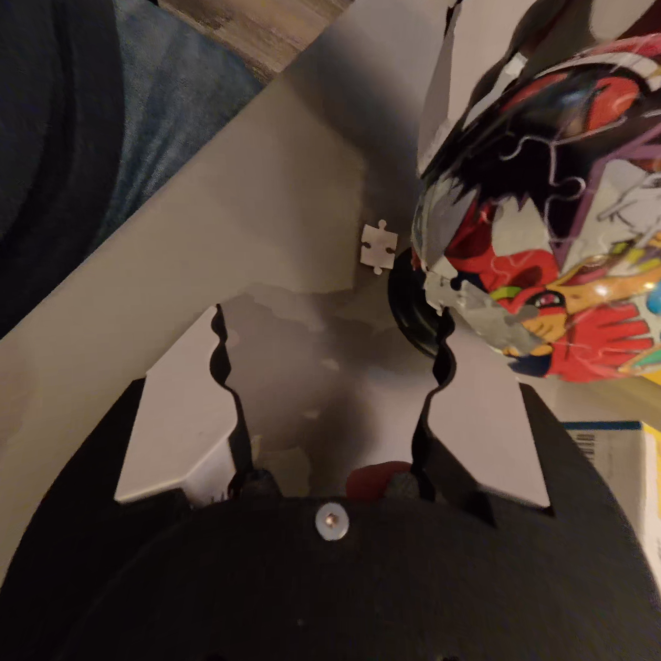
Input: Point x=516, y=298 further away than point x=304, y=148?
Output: no
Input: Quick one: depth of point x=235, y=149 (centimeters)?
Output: 19.1 cm
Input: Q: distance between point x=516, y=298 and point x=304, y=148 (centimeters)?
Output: 19.2 cm
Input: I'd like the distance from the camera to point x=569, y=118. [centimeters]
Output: 7.4 cm
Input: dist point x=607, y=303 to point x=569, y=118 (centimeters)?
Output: 5.1 cm
